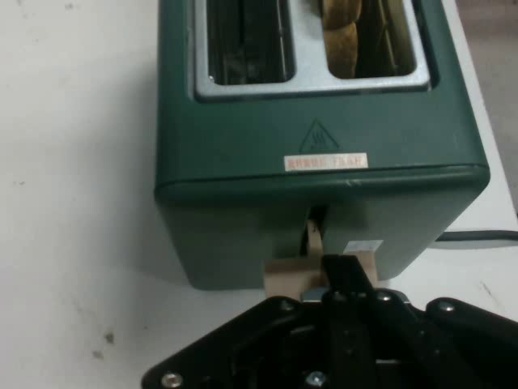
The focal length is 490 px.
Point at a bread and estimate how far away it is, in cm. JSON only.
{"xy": [344, 40], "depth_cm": 22.2}
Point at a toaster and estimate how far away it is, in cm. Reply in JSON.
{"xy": [324, 203], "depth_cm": 18.7}
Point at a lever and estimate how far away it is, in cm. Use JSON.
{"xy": [287, 279], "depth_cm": 18.9}
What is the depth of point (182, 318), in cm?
31.8
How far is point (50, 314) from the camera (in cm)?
32.0
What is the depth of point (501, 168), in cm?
36.4
